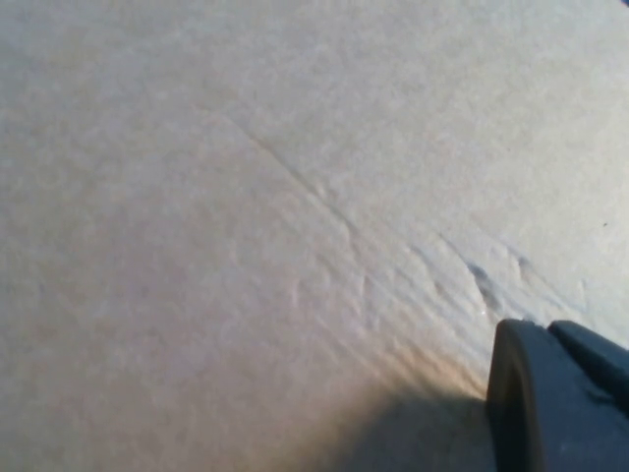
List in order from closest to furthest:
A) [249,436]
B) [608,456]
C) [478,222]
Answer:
[608,456]
[249,436]
[478,222]

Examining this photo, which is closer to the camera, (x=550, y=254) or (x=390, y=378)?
(x=390, y=378)

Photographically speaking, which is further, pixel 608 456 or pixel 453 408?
pixel 453 408

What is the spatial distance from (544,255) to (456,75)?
5.1cm

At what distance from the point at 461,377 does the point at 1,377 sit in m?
0.080

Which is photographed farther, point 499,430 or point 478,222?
point 478,222

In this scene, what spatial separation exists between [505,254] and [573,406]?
0.054 metres

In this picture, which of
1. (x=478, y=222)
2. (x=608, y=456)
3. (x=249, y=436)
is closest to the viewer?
(x=608, y=456)

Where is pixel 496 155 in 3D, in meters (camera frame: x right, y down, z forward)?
(0.044, -0.021, 0.146)

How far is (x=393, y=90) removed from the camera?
0.477ft

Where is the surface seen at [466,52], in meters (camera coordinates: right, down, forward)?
(0.040, -0.050, 0.159)

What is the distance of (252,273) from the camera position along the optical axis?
0.370 ft

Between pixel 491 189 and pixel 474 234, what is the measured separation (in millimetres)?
15

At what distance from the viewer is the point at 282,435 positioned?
0.101m

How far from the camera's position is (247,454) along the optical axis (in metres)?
0.099

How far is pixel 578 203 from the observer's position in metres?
0.148

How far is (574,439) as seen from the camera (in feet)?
0.246

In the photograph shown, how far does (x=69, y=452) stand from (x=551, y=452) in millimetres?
68

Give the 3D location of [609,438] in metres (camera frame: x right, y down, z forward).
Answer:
(0.037, 0.025, 0.075)

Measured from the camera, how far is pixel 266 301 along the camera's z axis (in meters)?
0.111

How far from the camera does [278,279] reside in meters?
0.114

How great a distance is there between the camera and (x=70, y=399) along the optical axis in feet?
0.309
